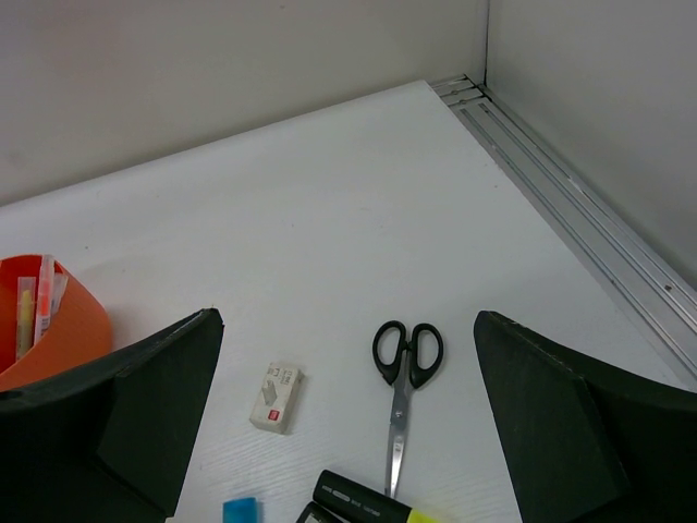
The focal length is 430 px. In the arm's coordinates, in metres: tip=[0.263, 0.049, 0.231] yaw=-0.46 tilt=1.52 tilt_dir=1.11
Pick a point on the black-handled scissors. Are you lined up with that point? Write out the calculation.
Black-handled scissors: pixel (405, 371)
Spot straight below the gripper: (390, 473)
Error right in the picture ≈ 0.018 m
Error up in the picture ≈ 0.083 m
Picture right, in the arm's axes = (cos(yaw), sin(yaw)) = (cos(-0.46), sin(-0.46)) = (0.896, -0.444)
Picture up, in the arm's axes = (-sin(yaw), cos(yaw)) = (0.444, 0.896)
Move = error right × picture right + error up × picture up = 0.018 × (0.896, -0.444) + 0.083 × (0.444, 0.896) = (0.053, 0.066) m
Target = tip + move = (0.263, 0.049) + (0.053, 0.066) = (0.316, 0.115) m
Length of the move = √(0.053² + 0.066²) = 0.085 m
Lined up (within 0.02 m)? 0.085 ≥ 0.02, so no
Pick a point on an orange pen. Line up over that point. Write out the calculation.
Orange pen: pixel (46, 300)
Spot straight below the gripper: (390, 473)
Error right in the picture ≈ -0.279 m
Error up in the picture ≈ 0.121 m
Picture right, in the arm's axes = (cos(yaw), sin(yaw)) = (cos(-0.46), sin(-0.46)) = (0.896, -0.444)
Picture up, in the arm's axes = (-sin(yaw), cos(yaw)) = (0.444, 0.896)
Move = error right × picture right + error up × picture up = -0.279 × (0.896, -0.444) + 0.121 × (0.444, 0.896) = (-0.196, 0.232) m
Target = tip + move = (0.263, 0.049) + (-0.196, 0.232) = (0.067, 0.281) m
Length of the move = √((-0.196)² + 0.232²) = 0.304 m
Lined up before moving (within 0.02 m)? 0.304 ≥ 0.02, so no
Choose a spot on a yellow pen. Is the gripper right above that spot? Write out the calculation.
Yellow pen: pixel (24, 317)
Spot straight below the gripper: (390, 473)
Error right in the picture ≈ -0.304 m
Error up in the picture ≈ 0.112 m
Picture right, in the arm's axes = (cos(yaw), sin(yaw)) = (cos(-0.46), sin(-0.46)) = (0.896, -0.444)
Picture up, in the arm's axes = (-sin(yaw), cos(yaw)) = (0.444, 0.896)
Move = error right × picture right + error up × picture up = -0.304 × (0.896, -0.444) + 0.112 × (0.444, 0.896) = (-0.223, 0.235) m
Target = tip + move = (0.263, 0.049) + (-0.223, 0.235) = (0.040, 0.284) m
Length of the move = √((-0.223)² + 0.235²) = 0.324 m
Lined up (within 0.02 m)? 0.324 ≥ 0.02, so no
